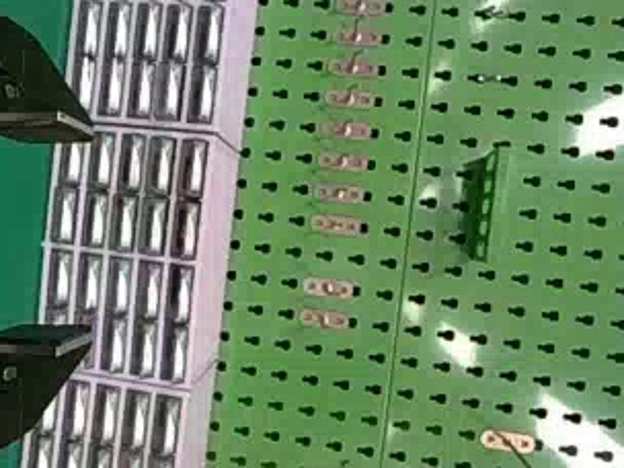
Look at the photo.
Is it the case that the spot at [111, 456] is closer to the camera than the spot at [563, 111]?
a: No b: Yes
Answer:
b
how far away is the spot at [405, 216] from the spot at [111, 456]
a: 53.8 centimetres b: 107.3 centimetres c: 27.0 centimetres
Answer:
a
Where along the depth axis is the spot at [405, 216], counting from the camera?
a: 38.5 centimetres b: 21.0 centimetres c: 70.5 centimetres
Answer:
c
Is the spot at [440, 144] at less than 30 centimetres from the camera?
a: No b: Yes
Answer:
a
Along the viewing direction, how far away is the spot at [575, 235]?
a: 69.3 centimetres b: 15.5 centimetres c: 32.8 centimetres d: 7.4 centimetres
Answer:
a
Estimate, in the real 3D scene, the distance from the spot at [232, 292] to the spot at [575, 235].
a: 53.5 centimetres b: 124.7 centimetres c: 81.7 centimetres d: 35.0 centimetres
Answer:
a
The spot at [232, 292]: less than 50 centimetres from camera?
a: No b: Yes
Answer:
a
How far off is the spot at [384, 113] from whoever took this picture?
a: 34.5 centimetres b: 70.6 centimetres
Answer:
b
